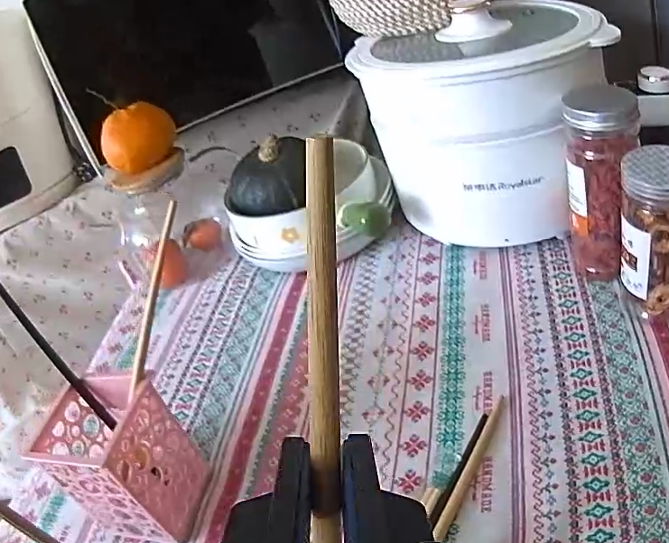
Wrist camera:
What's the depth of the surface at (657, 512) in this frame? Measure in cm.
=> 24.9
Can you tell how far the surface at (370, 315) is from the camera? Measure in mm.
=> 463
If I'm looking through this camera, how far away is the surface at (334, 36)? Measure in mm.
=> 660
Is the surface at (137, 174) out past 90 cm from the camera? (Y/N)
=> N
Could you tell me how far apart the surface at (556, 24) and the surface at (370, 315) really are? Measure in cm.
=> 29.6
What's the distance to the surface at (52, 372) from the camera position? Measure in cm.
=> 76.0
